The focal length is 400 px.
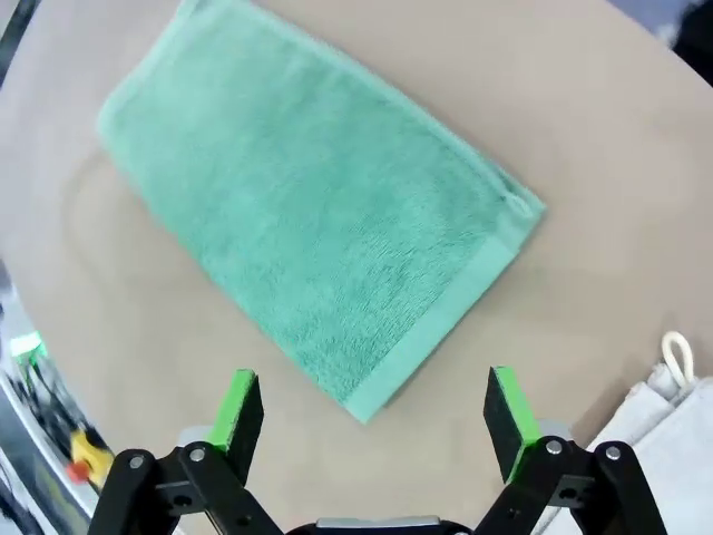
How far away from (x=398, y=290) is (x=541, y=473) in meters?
0.166

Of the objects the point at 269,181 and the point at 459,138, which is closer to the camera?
the point at 459,138

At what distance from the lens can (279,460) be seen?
289 millimetres

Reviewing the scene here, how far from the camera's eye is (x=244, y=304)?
28.1cm

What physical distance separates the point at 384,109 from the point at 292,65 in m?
0.080

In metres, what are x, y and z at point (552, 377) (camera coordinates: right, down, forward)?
(0.115, 0.061, 0.217)

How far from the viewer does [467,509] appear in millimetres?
241

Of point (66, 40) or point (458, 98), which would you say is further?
point (66, 40)

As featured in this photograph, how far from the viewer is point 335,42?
24.6 cm

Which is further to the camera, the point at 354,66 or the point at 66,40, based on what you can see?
the point at 66,40

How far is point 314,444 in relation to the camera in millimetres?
276

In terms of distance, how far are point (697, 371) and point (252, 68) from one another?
370mm

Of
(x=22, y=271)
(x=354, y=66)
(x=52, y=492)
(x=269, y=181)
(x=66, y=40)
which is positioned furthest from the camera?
(x=52, y=492)

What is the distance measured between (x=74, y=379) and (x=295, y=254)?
1.147 ft

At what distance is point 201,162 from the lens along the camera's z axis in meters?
0.289

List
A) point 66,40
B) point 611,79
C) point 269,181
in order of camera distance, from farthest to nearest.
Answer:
point 66,40
point 269,181
point 611,79

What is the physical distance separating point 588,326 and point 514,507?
167 millimetres

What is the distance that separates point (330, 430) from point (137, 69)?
36.4 centimetres

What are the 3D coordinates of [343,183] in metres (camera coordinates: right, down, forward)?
(-0.010, -0.057, 0.249)

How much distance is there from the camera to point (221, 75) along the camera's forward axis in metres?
0.278

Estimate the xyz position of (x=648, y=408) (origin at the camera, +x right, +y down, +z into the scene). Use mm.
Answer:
(173, 80, 189)

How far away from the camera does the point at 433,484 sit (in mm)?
247

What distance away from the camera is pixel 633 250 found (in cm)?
19.5
